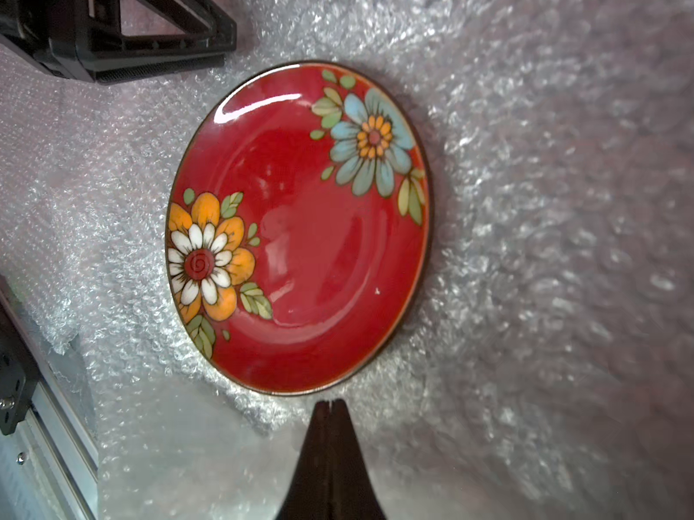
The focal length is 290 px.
sensor-to-spot at x=440, y=336 distance (cm):
13.5
depth of the spot at x=646, y=42 (cm):
11.6
lens-to-spot at x=96, y=108 distance (cm):
24.3
